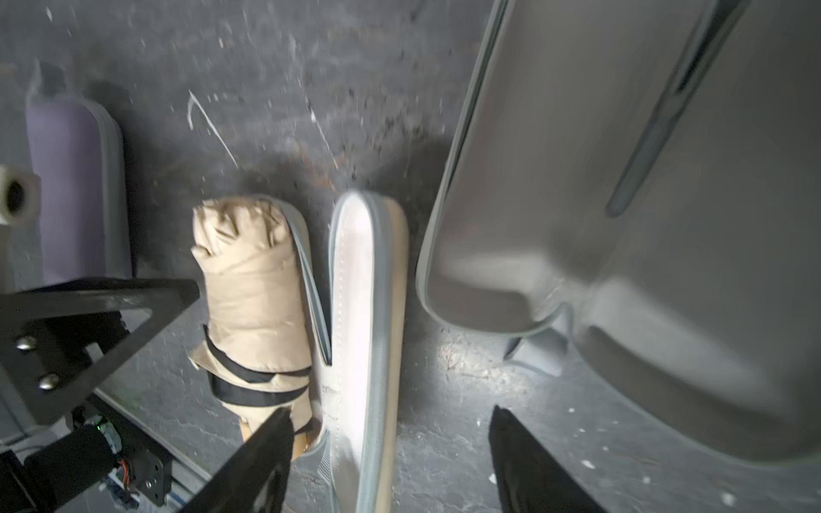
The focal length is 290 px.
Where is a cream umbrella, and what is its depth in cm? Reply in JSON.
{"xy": [253, 292], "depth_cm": 17.5}
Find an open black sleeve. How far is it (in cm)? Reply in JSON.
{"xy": [621, 222], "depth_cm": 14.3}
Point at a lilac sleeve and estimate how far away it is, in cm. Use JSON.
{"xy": [75, 190], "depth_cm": 23.8}
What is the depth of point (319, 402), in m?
0.21
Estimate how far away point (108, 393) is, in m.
0.35
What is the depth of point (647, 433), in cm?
15.4
